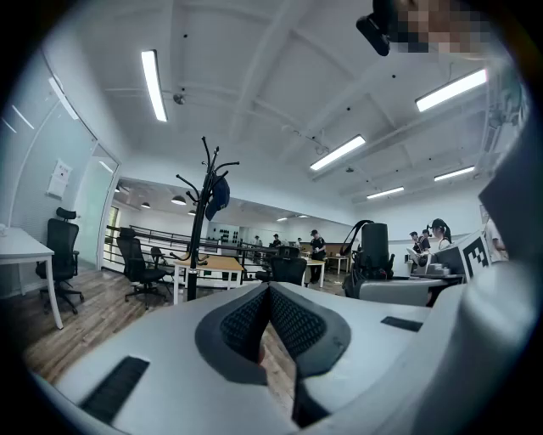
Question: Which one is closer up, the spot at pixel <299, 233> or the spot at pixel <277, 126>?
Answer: The spot at pixel <277, 126>.

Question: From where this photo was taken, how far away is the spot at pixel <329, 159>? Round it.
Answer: About 2.2 m.

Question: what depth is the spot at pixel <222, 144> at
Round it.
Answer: About 3.0 m.

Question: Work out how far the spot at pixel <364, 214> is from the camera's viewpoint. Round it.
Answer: About 4.9 m.

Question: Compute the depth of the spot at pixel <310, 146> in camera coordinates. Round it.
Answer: About 2.9 m.

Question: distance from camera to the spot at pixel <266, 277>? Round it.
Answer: About 2.5 m.

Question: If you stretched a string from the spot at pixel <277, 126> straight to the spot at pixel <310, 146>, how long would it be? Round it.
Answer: About 1.0 m.

